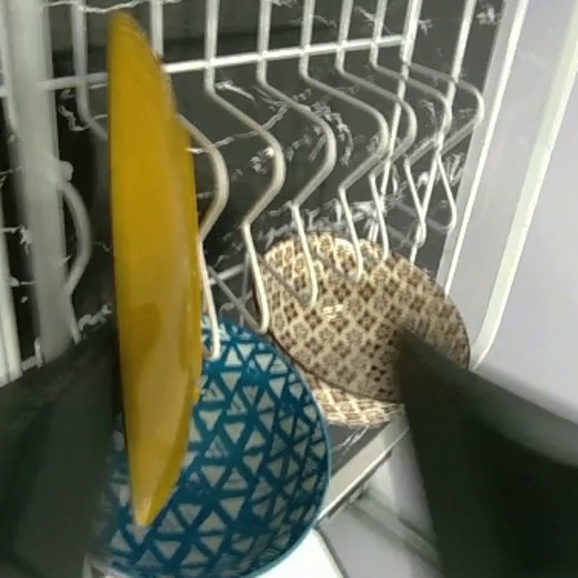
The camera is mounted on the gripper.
Would someone who claims the yellow plate seen at <154, 199> lies right of the image centre be mistaken?
A) no
B) yes
Answer: B)
Which half of the photo should I crop off to remove the yellow plate seen at <154, 199>, left or right?
A) left
B) right
Answer: A)
